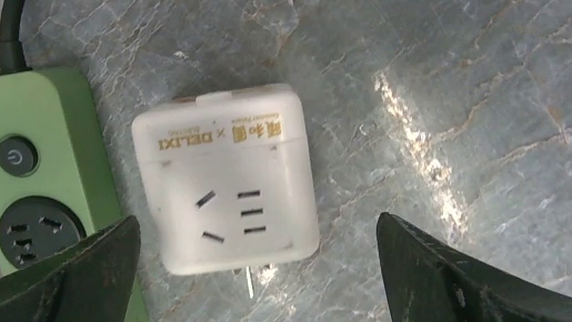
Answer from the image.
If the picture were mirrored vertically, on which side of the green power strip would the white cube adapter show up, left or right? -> right
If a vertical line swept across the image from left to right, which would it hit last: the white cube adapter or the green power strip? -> the white cube adapter
